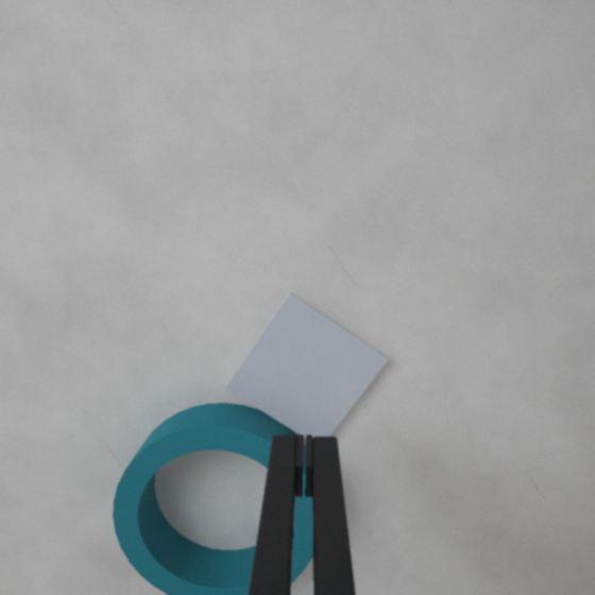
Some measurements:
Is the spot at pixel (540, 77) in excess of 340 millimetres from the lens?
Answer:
no
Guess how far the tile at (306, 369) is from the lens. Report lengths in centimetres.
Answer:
20.9 centimetres
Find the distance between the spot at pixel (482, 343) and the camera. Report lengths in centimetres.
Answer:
20.9 centimetres
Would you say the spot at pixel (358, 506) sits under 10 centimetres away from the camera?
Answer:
no
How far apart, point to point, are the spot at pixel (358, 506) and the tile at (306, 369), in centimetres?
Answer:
8.4 centimetres
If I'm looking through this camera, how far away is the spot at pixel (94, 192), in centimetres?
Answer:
19.7 centimetres
